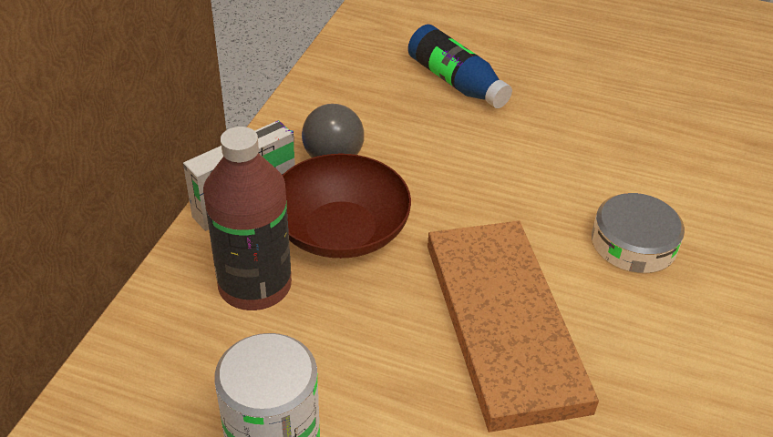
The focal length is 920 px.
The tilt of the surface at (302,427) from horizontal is 90 degrees.
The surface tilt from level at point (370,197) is 32 degrees.
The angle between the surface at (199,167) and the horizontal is 0 degrees.
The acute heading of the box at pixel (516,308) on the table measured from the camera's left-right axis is 78 degrees.
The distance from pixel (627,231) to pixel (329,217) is 0.294 meters.
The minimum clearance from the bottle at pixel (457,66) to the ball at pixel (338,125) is 0.147 meters.
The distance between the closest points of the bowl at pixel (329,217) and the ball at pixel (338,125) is 0.005 meters.
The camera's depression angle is 44 degrees.
